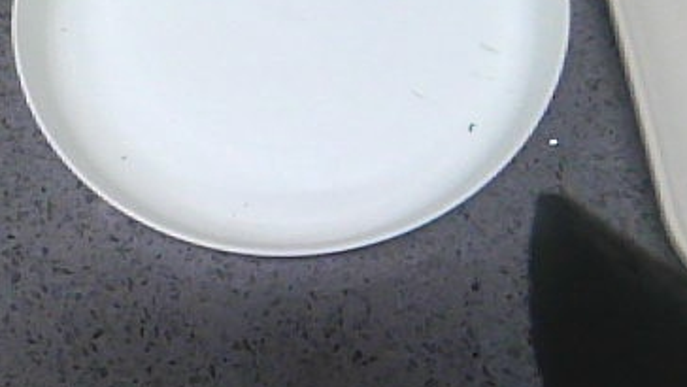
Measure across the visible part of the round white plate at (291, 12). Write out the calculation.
Physical size ≈ 18.3 cm
Edges: (14, 18), (567, 18)
Size in pixels = 567 - 14 = 553 px
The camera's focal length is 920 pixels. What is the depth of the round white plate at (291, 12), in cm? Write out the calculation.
Depth = focal length · physical size / size in pixels = 920 · 18.3 / 553 = 30.4 cm
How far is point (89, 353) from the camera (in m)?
0.281
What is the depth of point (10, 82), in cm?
33.0
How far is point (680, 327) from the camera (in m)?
0.081
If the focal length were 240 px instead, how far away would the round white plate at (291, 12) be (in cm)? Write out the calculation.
Depth = focal length · physical size / size in pixels = 240 · 18.3 / 553 = 7.9 cm
